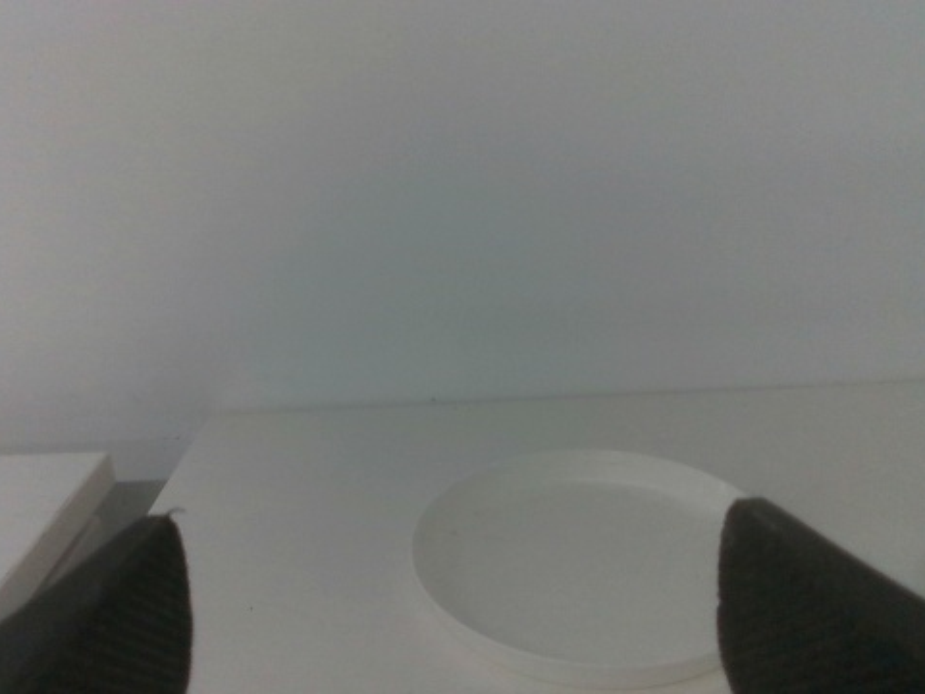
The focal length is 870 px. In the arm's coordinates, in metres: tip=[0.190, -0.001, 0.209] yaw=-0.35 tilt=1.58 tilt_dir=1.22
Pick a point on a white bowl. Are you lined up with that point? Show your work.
White bowl: pixel (582, 560)
Going straight down, the gripper lands: below the picture
Gap right in the picture ≈ 0.067 m
Gap up in the picture ≈ 0.282 m
Picture right, in the arm's axes = (cos(yaw), sin(yaw)) = (cos(-0.35), sin(-0.35)) = (0.939, -0.343)
Picture up, in the arm's axes = (-sin(yaw), cos(yaw)) = (0.343, 0.939)
Move = gap right × picture right + gap up × picture up = 0.067 × (0.939, -0.343) + 0.282 × (0.343, 0.939) = (0.160, 0.242) m
Target = tip + move = (0.190, -0.001) + (0.160, 0.242) = (0.350, 0.241) m
Distance to move = √(0.160² + 0.242²) = 0.290 m
Lined up (within 0.02 m)? 0.290 ≥ 0.02, so no
